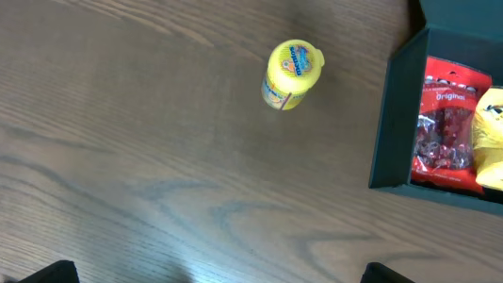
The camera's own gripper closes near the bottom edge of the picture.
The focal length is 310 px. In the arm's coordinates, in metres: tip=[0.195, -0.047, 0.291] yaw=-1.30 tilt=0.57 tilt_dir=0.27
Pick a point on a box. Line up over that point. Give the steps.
Box: pixel (465, 36)
Spot straight below the gripper: (214, 223)
Offset right in the image: about 0.271 m
Offset up in the image: about 0.208 m
Image right, in the arm's axes = (cos(yaw), sin(yaw)) = (cos(-1.30), sin(-1.30)) = (0.267, -0.964)
Image up, in the arm's axes = (-sin(yaw), cos(yaw)) = (0.964, 0.267)
Move = offset right * image right + offset up * image up = 0.271 * (0.267, -0.964) + 0.208 * (0.964, 0.267) = (0.273, -0.206) m
Target = tip + move = (0.195, -0.047) + (0.273, -0.206) = (0.468, -0.253) m
Distance to move = sqrt(0.273^2 + (-0.206)^2) = 0.342 m
Lined up to begin with (within 0.02 m)? 0.342 >= 0.02, so no
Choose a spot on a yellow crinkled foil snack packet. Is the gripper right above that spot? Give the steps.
Yellow crinkled foil snack packet: pixel (493, 130)
Spot straight below the gripper: (214, 223)
Offset right in the image: about 0.334 m
Offset up in the image: about 0.116 m
Image right, in the arm's axes = (cos(yaw), sin(yaw)) = (cos(-1.30), sin(-1.30)) = (0.267, -0.964)
Image up, in the arm's axes = (-sin(yaw), cos(yaw)) = (0.964, 0.267)
Move = offset right * image right + offset up * image up = 0.334 * (0.267, -0.964) + 0.116 * (0.964, 0.267) = (0.201, -0.291) m
Target = tip + move = (0.195, -0.047) + (0.201, -0.291) = (0.396, -0.338) m
Distance to move = sqrt(0.201^2 + (-0.291)^2) = 0.354 m
Lined up (within 0.02 m)? 0.354 >= 0.02, so no
